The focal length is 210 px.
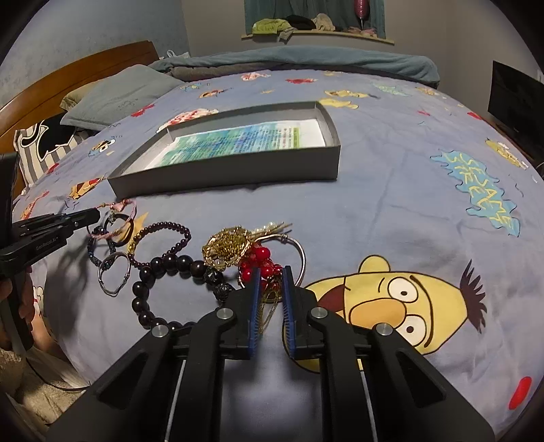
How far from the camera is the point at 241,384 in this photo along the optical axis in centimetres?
10.0

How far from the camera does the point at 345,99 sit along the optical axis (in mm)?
424

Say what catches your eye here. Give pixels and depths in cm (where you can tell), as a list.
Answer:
- silver hoop (301, 254)
- black bead bracelet (163, 272)
- gold ornament (226, 246): 15.0 cm
- silver heart bangle (114, 272)

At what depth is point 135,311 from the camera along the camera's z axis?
13.7 cm

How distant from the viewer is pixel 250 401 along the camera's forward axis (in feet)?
0.301

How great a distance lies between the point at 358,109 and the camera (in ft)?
1.179

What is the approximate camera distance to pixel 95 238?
19.7 centimetres

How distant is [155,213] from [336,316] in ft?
0.672

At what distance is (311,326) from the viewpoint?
0.074 meters

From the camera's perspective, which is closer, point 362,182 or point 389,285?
point 389,285

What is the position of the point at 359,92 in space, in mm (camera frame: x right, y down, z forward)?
(267, -383, 488)

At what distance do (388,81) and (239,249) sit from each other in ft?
3.266

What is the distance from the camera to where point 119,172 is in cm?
24.4

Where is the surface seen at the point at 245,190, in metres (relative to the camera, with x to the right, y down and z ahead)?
(-0.024, -0.032, 0.203)

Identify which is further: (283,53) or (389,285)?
(283,53)

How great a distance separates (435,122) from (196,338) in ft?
1.748

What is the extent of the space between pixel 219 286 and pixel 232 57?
132.8cm

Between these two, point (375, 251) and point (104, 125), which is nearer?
point (375, 251)
